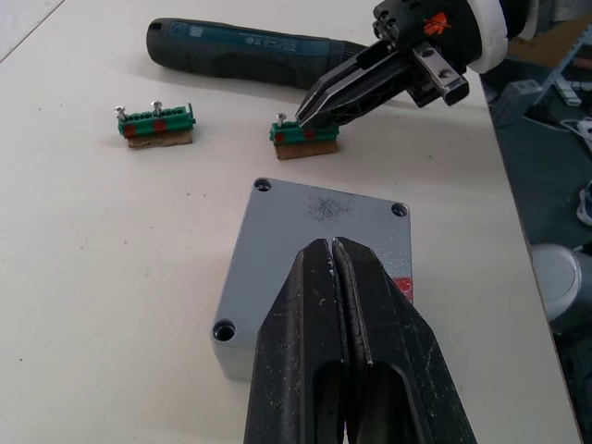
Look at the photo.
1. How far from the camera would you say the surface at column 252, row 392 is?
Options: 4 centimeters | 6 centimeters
6 centimeters
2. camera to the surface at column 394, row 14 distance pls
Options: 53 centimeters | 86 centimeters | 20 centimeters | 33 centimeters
20 centimeters
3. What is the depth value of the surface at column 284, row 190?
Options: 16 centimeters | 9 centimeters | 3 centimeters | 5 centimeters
16 centimeters
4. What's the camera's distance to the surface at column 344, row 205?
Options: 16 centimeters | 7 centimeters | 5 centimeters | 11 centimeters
16 centimeters
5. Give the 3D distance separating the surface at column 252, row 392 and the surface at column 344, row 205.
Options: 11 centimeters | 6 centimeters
11 centimeters
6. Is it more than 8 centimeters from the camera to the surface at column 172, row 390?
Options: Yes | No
Yes
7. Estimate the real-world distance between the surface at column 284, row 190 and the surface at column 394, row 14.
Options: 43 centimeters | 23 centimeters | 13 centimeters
13 centimeters
